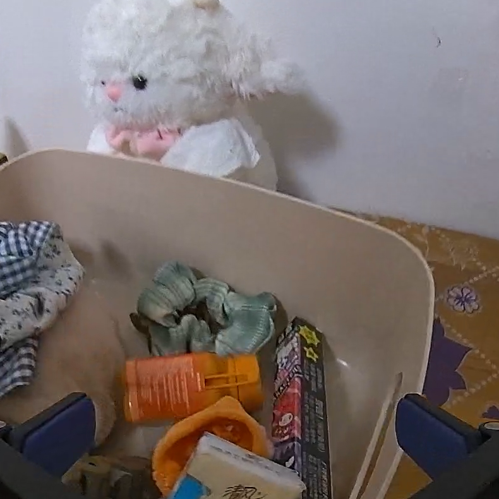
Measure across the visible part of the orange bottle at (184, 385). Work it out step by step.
True span ≈ 7.7 cm
Edges: (126, 392), (259, 378)
Span in pixels = √((259 − 126)² + (392 − 378)²) = 134 px
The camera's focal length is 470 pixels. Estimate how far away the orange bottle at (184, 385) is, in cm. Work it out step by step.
Distance from the camera = focal length × true span ÷ span in pixels = 470 × 7.7 ÷ 134 = 27.0 cm
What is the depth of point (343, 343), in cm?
31.5
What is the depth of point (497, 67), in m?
0.30
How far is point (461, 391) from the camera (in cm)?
31.5
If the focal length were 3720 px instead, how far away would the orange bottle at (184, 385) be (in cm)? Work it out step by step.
Distance from the camera = focal length × true span ÷ span in pixels = 3720 × 7.7 ÷ 134 = 213.8 cm
